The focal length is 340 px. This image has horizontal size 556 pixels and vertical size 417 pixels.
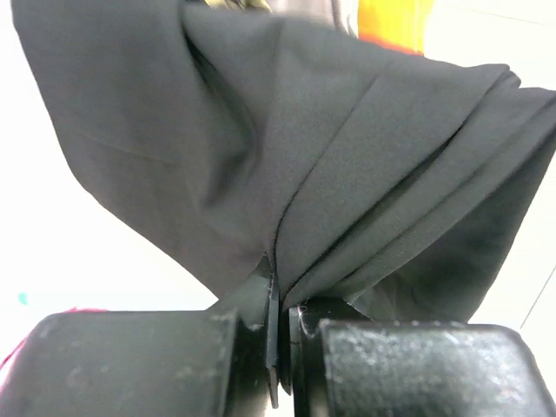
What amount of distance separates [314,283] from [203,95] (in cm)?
10.3

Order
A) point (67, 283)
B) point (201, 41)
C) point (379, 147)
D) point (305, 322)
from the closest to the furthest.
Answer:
point (305, 322), point (379, 147), point (201, 41), point (67, 283)

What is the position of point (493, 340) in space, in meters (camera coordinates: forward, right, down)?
(0.032, 0.020, 0.012)

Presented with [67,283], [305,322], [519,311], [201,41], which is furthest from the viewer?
[67,283]

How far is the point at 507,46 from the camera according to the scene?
574 millimetres

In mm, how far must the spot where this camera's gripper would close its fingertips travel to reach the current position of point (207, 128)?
67

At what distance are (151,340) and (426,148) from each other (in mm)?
75

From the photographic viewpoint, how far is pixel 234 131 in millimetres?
153

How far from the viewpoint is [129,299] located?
455 millimetres

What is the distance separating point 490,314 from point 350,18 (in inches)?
13.49

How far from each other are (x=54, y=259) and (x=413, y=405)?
23.76 inches

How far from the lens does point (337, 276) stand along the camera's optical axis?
0.09 metres

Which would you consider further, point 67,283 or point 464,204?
point 67,283

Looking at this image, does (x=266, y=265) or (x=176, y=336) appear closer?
(x=176, y=336)

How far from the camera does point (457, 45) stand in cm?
59.8

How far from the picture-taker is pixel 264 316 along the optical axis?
74 millimetres

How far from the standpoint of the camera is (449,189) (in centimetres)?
8.3

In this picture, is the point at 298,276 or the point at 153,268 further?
the point at 153,268

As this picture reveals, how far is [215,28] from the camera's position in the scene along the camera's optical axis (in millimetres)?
134

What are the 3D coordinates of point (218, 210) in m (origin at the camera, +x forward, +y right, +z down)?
(0.167, -0.031, 0.001)

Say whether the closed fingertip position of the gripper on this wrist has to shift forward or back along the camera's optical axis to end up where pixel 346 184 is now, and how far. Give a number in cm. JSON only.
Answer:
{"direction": "back", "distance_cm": 5.9}

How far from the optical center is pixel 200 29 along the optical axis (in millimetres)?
138

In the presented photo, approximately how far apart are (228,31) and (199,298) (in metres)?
0.37

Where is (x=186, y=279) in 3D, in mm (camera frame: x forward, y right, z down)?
(455, -129, 94)

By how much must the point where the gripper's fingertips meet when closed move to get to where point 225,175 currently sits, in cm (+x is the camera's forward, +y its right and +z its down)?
(1.1, -2.8, -3.5)

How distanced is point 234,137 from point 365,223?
8.6cm

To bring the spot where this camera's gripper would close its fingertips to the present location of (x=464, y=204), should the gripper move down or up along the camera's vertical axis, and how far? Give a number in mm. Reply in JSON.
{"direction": "up", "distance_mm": 20}
